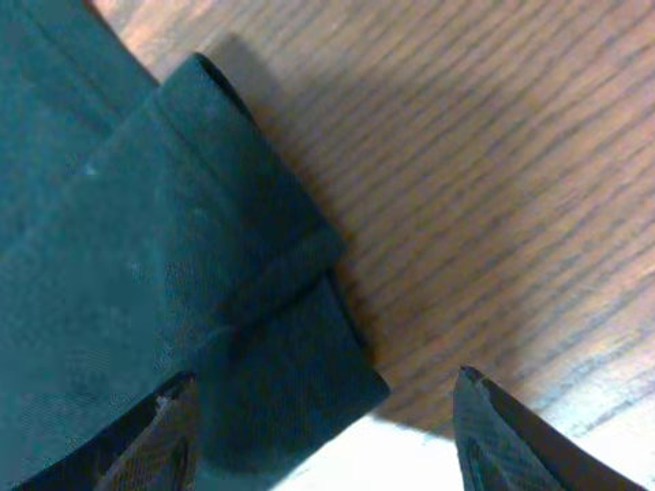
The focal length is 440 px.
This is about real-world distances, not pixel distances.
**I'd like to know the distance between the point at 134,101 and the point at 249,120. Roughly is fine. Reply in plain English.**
The distance is about 0.04 m.

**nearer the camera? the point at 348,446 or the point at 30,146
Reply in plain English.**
The point at 348,446 is closer to the camera.

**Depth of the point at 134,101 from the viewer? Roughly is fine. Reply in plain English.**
0.13 m or so.

